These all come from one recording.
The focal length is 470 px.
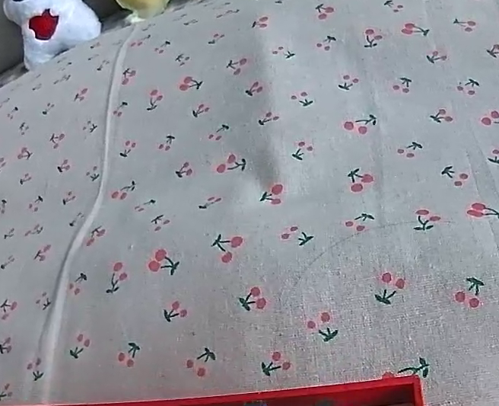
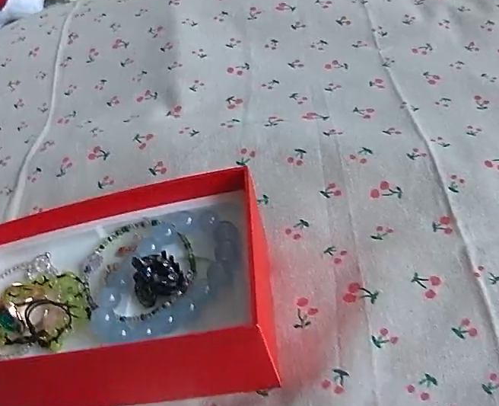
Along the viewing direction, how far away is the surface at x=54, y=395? ~20.5 centimeters
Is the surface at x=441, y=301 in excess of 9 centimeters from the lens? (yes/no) yes
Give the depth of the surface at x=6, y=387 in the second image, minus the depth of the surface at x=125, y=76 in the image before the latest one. -16.8 centimeters
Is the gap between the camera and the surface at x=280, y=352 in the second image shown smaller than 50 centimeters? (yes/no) yes
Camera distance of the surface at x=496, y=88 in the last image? ~32.9 centimeters
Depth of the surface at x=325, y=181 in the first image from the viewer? ~24.8 centimeters
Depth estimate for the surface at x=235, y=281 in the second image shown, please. ~20.7 centimeters
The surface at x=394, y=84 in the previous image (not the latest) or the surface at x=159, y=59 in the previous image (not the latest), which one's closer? the surface at x=394, y=84 in the previous image (not the latest)
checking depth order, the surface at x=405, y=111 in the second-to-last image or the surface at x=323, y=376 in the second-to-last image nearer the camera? the surface at x=323, y=376 in the second-to-last image
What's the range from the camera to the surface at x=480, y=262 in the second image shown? ~22.7 centimeters
